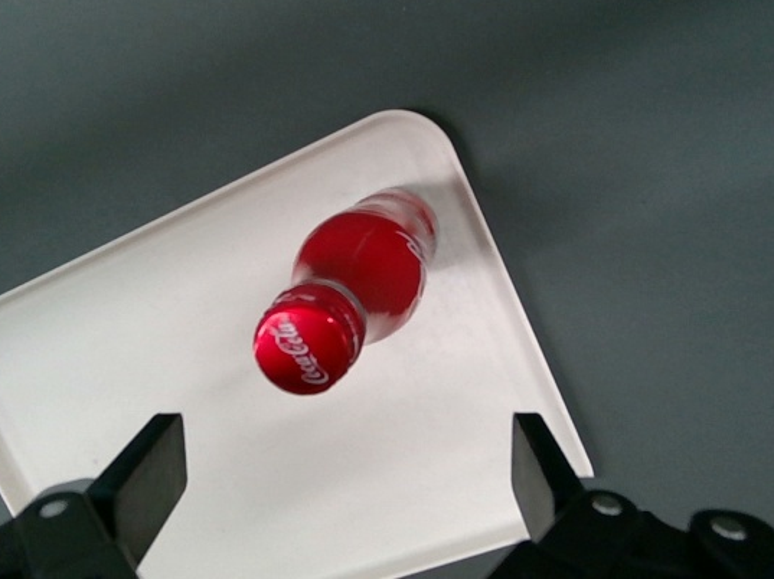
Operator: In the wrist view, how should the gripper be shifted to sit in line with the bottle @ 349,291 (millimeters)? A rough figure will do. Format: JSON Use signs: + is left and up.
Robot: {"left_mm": -1, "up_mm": 32}
